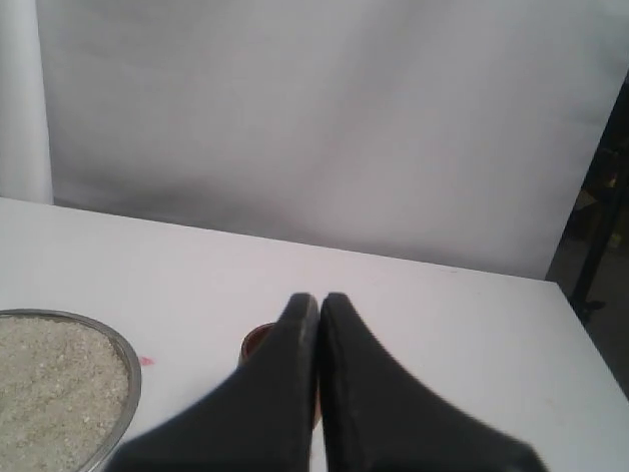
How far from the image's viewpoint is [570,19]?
60.9 cm

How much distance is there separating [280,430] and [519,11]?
0.68m

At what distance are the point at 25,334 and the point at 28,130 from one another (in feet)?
1.33

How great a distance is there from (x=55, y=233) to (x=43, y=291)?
135mm

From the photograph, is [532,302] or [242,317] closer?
[242,317]

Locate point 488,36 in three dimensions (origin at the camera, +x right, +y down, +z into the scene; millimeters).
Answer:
(222, -255, 628)

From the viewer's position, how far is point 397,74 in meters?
0.66

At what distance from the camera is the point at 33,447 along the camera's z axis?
34.1 cm

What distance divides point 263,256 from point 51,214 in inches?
12.16

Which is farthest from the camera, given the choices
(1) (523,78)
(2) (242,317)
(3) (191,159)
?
(3) (191,159)

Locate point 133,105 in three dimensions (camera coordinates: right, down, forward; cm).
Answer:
(-27.0, -19.4, 73.2)

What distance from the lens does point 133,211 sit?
0.81m

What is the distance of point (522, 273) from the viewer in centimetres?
76.7

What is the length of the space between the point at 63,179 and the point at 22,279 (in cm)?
29.0

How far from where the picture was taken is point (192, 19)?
665 millimetres

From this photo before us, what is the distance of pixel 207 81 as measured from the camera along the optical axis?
700mm

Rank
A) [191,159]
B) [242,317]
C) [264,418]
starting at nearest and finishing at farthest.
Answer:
[264,418], [242,317], [191,159]

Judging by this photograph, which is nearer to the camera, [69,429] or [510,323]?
[69,429]

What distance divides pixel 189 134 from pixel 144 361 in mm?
383

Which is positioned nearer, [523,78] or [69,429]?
[69,429]

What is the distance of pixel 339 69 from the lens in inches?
26.36

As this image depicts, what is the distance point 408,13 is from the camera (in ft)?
2.06

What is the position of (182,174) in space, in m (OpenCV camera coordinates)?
(-0.207, -0.096, 0.772)
